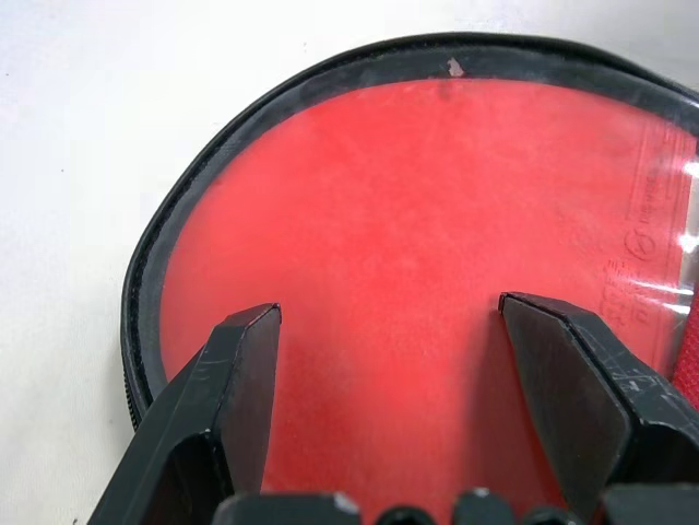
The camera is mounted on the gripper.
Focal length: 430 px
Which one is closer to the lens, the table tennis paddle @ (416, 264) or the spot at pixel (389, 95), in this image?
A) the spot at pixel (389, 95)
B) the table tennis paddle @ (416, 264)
B) the table tennis paddle @ (416, 264)
